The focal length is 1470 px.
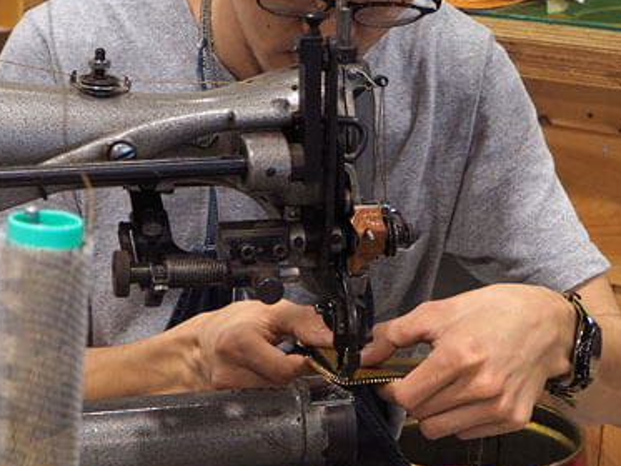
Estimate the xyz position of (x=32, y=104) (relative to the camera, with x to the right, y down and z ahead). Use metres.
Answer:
(-0.18, -0.08, 0.94)

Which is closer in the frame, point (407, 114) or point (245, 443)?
point (245, 443)

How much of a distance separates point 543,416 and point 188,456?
4.42 ft

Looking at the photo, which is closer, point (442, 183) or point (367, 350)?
point (367, 350)

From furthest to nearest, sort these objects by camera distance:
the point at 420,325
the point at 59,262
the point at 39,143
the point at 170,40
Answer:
1. the point at 170,40
2. the point at 420,325
3. the point at 39,143
4. the point at 59,262

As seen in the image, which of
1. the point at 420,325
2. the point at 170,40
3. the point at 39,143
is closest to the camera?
the point at 39,143

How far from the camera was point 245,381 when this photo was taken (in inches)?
44.3

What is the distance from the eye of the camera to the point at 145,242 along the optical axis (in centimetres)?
94

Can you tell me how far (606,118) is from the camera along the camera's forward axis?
6.82 ft

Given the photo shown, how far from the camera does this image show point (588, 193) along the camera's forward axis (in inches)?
84.4

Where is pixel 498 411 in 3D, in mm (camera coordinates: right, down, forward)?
(139, 133, 1091)

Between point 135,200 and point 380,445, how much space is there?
0.36 meters

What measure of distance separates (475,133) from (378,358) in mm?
436

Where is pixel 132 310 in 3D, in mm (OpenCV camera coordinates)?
(-173, 75, 1419)

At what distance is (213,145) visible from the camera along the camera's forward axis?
3.23ft

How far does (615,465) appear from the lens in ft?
7.35

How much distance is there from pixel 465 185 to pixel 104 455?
64 centimetres

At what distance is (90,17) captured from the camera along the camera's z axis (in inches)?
56.9

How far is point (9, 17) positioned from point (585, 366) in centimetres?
218

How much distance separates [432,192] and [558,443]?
876mm

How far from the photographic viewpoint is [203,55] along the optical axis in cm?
143

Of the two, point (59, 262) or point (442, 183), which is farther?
point (442, 183)

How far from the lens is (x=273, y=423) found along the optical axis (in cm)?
104
